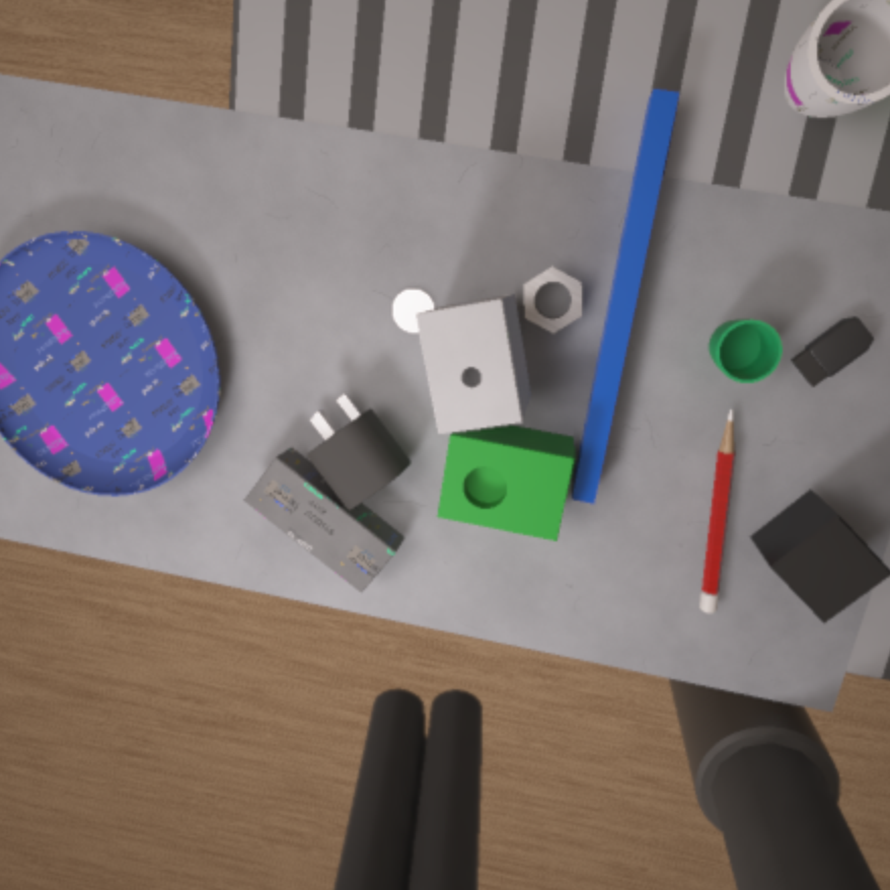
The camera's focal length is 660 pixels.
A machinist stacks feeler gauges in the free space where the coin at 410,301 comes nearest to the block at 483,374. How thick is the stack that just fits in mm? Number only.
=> 5
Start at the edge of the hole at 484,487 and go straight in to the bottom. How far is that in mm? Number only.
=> 11
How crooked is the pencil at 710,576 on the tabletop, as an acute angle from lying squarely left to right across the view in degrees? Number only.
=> 89
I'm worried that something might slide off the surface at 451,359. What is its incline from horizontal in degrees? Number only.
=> 1
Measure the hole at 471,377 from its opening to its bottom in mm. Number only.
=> 15
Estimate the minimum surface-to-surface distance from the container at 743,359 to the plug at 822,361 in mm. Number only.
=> 16
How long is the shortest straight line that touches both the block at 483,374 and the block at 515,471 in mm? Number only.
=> 6
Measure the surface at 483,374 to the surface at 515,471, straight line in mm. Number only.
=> 64
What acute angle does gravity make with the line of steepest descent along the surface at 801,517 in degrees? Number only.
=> 0
